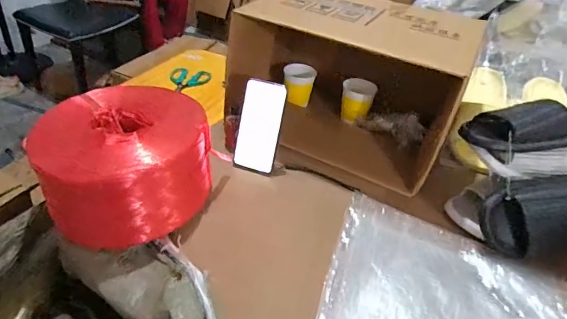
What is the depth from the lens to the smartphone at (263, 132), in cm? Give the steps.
Opposite edges: (268, 81), (251, 170)
True size parallel to the image plane ≈ 15.9 cm
Apparent size = √((268 − 251)² + (170 − 81)²) = 91 px
Focal length ≈ 410 px
Distance = focal length × true size / apparent size = 410 × 15.9 / 91 = 71.6 cm
